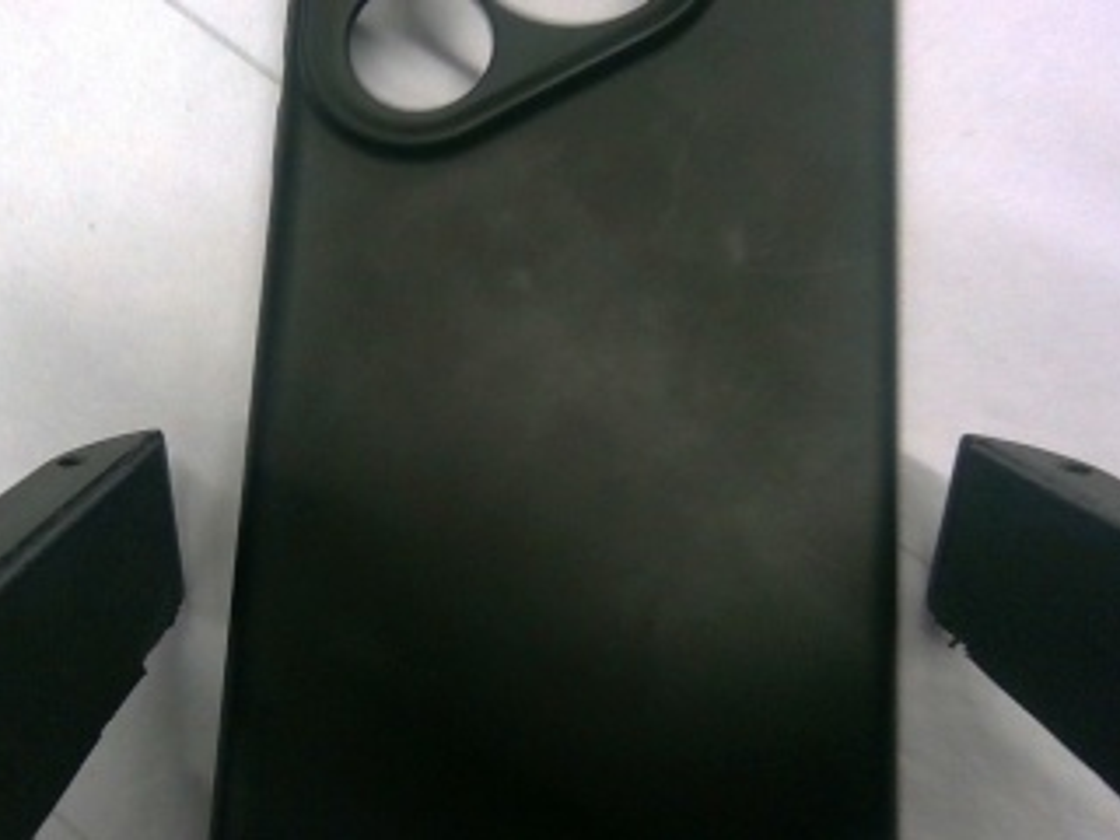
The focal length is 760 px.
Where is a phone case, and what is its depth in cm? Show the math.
Position in the image: (565, 435)
Opposite edges: (253, 419), (894, 419)
Size in pixels = 894 - 253 = 641 px
True size ≈ 7.7 cm
Depth = focal length × true size / size in pixels = 760 × 7.7 / 641 = 9.1 cm
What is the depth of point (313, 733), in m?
0.086
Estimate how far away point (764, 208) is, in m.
0.089
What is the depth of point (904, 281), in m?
0.099
